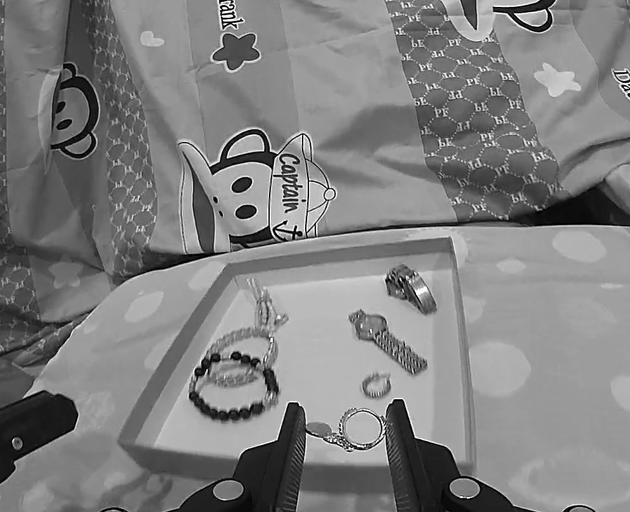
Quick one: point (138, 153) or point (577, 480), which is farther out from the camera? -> Point (138, 153) is further.
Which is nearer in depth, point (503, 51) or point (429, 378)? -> Closer: point (429, 378)
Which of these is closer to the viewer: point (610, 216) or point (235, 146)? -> Going with point (610, 216).
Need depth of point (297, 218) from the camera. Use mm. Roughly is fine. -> Close to 486 millimetres.
